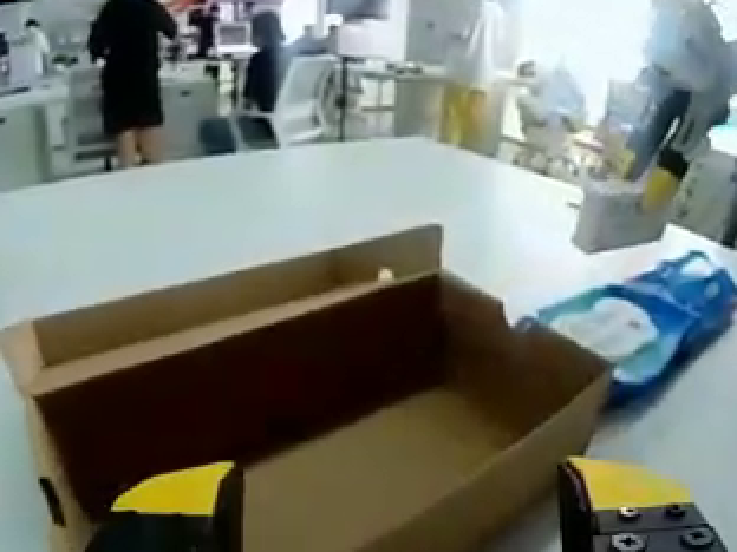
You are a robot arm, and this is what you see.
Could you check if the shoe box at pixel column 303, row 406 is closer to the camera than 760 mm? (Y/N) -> Y
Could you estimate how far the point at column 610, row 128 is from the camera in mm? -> 3482
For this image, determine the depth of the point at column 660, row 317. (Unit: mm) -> 404
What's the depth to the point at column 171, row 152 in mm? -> 2759
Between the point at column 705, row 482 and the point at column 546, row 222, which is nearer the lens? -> point at column 705, row 482
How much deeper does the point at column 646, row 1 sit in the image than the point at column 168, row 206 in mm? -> 3023
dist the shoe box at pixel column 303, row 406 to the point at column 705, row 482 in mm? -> 290
